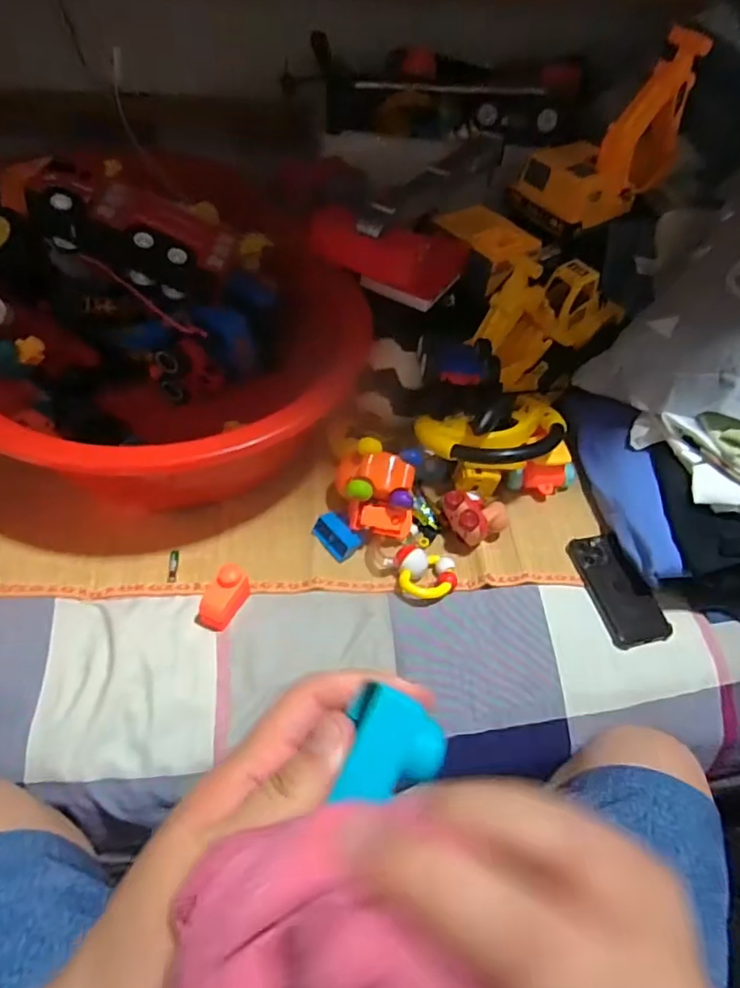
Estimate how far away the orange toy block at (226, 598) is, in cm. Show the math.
Edge pixels: (243, 570), (202, 627)
Real size across the line of sight ~ 7.9 cm
Apparent size = sqrt((243 - 202)**2 + (627 - 570)**2) = 70 px
Focal length ~ 580 px
Distance from the camera = focal length * real size / apparent size = 580 * 7.9 / 70 = 65.5 cm
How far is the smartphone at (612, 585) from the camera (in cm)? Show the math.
Edge pixels: (592, 537), (647, 644)
Real size across the line of sight ~ 14.7 cm
Apparent size = sqrt((647 - 592)**2 + (644 - 537)**2) = 120 px
Distance from the camera = focal length * real size / apparent size = 580 * 14.7 / 120 = 71.0 cm
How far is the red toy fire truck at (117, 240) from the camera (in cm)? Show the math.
Edge pixels: (35, 178), (215, 286)
Real size across the line of sight ~ 29.2 cm
Apparent size = sqrt((215 - 35)**2 + (286 - 178)**2) = 210 px
Distance from the camera = focal length * real size / apparent size = 580 * 29.2 / 210 = 80.6 cm
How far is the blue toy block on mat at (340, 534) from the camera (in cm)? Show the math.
Edge pixels: (318, 517), (354, 553)
Real size across the line of sight ~ 6.4 cm
Apparent size = sqrt((354 - 318)**2 + (553 - 517)**2) = 51 px
Distance from the camera = focal length * real size / apparent size = 580 * 6.4 / 51 = 72.8 cm
